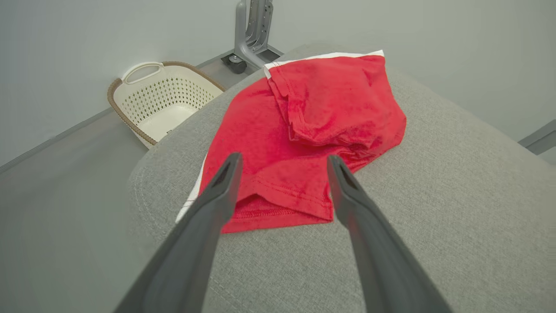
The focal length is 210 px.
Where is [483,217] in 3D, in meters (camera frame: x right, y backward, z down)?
(0.240, -0.234, 0.079)

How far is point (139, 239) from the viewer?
0.662 ft

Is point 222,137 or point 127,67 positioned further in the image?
point 127,67

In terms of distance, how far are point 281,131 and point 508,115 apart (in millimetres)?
753

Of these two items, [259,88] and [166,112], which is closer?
[259,88]

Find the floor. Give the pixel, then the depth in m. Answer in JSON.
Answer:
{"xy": [57, 182], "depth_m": 0.474}

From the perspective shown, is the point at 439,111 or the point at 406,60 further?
the point at 406,60

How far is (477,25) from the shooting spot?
0.508 meters

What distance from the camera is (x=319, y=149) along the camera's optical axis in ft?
0.748

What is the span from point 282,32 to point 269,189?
0.805m

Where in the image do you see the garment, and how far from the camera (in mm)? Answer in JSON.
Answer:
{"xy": [312, 131], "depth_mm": 214}

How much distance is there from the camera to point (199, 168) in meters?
0.221

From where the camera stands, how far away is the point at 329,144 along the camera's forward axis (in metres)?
0.232

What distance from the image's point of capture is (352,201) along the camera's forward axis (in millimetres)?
75

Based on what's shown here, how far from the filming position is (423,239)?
0.209 meters

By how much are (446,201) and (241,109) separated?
25.9cm

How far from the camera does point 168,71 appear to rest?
1.966 feet

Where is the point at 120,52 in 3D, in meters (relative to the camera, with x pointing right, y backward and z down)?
(-0.374, -0.493, -0.231)

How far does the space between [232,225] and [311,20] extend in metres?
0.776
